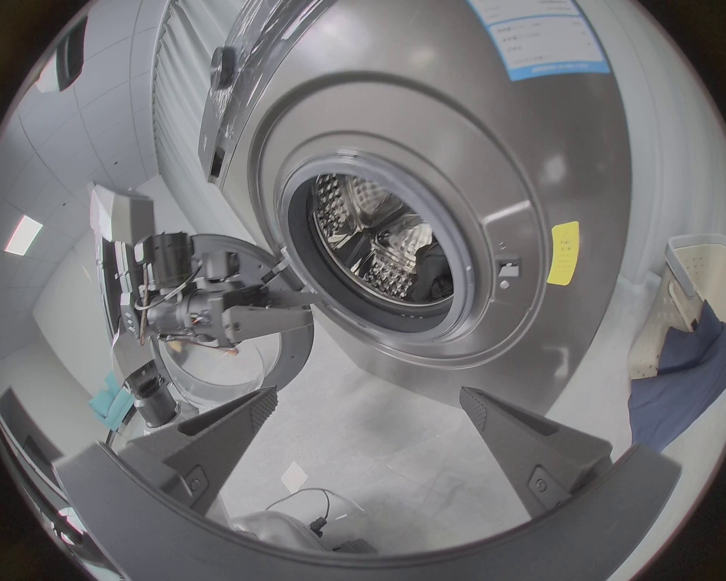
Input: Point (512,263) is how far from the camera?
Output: 14.4 centimeters
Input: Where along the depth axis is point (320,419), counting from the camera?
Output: 61.7 centimeters
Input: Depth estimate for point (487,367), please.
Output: 25.4 centimeters
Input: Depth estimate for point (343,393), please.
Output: 67.1 centimeters
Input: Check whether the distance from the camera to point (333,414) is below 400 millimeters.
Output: no
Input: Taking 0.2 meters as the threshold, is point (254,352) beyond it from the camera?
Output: yes
